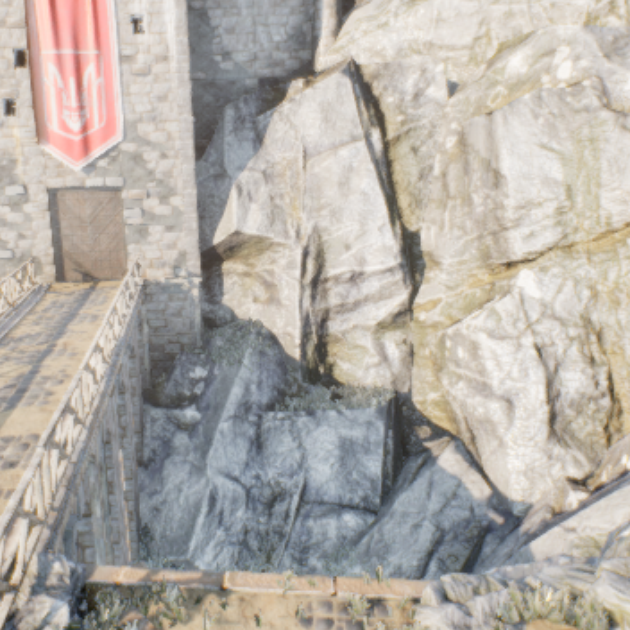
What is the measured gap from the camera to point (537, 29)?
19.7m

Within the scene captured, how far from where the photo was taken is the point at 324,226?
900 inches

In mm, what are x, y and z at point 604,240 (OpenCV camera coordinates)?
(7934, -2216, 17189)

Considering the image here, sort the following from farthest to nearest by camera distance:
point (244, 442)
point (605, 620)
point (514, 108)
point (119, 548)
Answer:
point (244, 442) > point (514, 108) > point (119, 548) > point (605, 620)

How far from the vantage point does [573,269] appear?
1747cm

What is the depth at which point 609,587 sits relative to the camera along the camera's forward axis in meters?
7.95

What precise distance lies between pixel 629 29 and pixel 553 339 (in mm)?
9785

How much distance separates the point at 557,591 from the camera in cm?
799

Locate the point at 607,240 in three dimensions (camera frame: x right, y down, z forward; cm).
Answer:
(799, -220, 1710)

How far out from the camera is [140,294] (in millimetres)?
21681

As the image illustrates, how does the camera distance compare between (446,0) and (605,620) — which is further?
(446,0)

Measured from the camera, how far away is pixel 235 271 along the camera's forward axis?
24383 mm

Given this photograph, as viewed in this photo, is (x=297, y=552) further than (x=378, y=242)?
No

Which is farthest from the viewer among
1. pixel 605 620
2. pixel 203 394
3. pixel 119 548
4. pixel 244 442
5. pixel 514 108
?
pixel 203 394

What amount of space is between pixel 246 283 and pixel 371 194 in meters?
6.39

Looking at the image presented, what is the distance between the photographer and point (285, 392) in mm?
22171

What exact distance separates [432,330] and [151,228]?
11.6 metres

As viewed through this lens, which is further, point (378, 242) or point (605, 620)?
point (378, 242)

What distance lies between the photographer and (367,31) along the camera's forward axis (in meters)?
23.4

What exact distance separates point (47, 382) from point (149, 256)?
34.2 ft

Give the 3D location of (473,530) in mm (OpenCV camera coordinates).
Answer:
(4226, 5835, 17600)

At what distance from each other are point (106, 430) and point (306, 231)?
37.8 ft

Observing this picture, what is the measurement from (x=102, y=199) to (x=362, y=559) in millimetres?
15968
